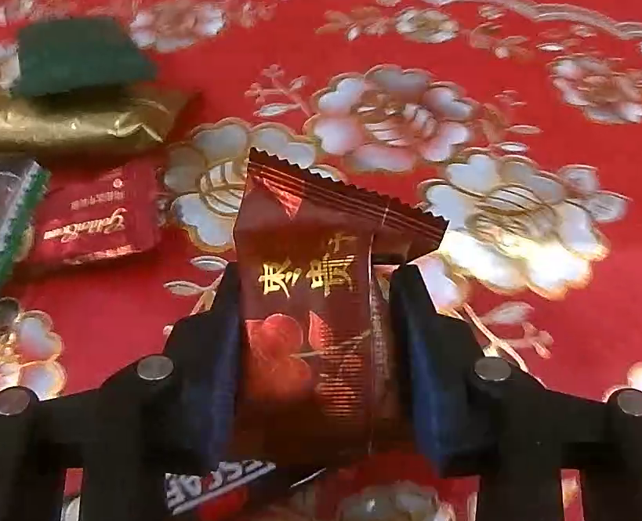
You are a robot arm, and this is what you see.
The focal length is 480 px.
- further back: the dark red snack packet at (x=319, y=319) or the spot at pixel (x=157, y=117): The spot at pixel (x=157, y=117)
- extra depth of the spot at pixel (x=448, y=84) over the spot at pixel (x=444, y=202): 26 millimetres
- camera range to the spot at pixel (x=104, y=280): 139 millimetres
- estimated 3D distance, the dark red snack packet at (x=319, y=319) to the spot at pixel (x=448, y=84): 122 millimetres
